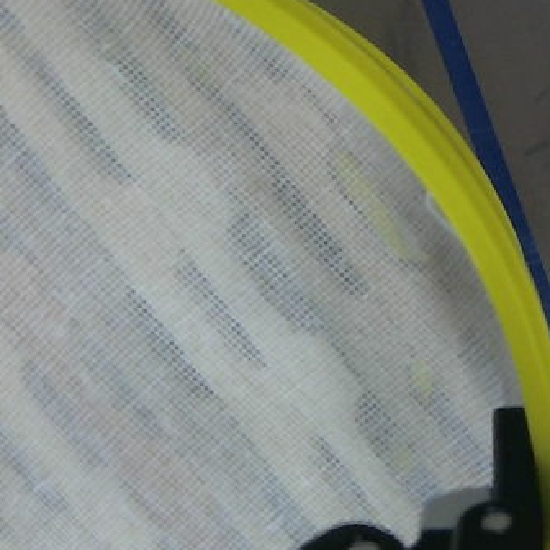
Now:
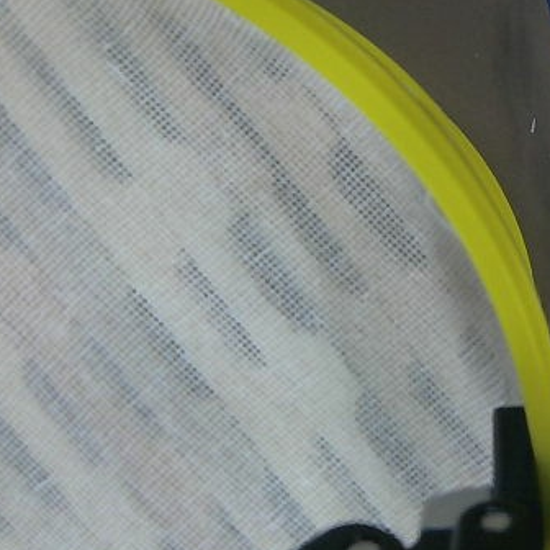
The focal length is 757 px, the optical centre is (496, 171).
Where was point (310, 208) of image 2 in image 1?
moved
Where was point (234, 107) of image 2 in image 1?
moved
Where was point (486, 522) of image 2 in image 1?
on the gripper
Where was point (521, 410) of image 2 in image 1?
on the gripper
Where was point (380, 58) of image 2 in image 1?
moved
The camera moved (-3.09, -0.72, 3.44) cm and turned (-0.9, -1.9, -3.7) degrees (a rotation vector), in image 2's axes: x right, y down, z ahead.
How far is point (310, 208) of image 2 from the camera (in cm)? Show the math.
Match in image 1: it moved, so can't triangulate
Estimated depth ≈ 17.9 cm
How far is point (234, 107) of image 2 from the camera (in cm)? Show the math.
Match in image 1: it moved, so can't triangulate
Estimated depth ≈ 17.8 cm
